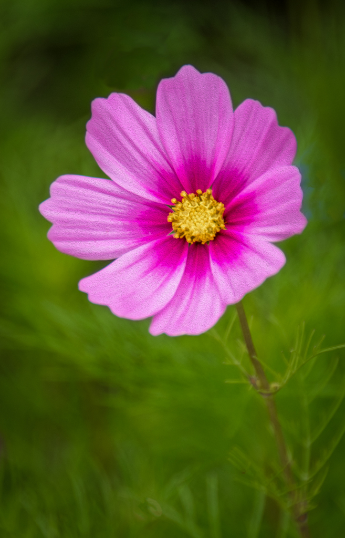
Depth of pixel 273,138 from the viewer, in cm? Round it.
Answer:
Around 17 centimeters.
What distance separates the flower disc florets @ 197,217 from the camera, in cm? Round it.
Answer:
Around 19 centimeters.
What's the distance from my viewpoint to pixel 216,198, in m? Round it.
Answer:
Around 0.19 meters.
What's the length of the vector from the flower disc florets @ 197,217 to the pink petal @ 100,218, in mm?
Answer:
Around 26 millimeters.
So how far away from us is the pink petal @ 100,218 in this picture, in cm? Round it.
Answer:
Around 18 centimeters.
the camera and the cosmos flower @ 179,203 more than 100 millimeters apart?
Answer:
Yes.
